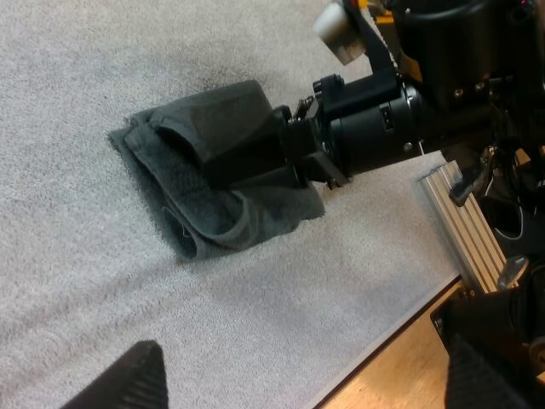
d(point column 122, row 327, the towel at column 222, row 221): 0.117 meters
straight-line distance point column 508, row 45 to the aluminium rail at column 464, row 221: 0.476 meters
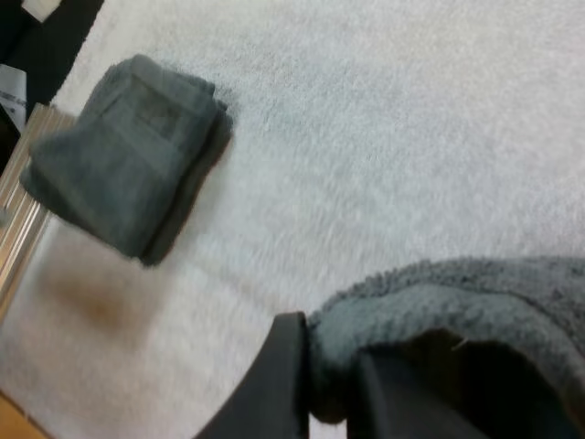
d(point column 307, row 189, point column 194, row 271): 0.114 meters
straight-line distance point column 187, row 65 to point column 101, row 83: 0.081 meters
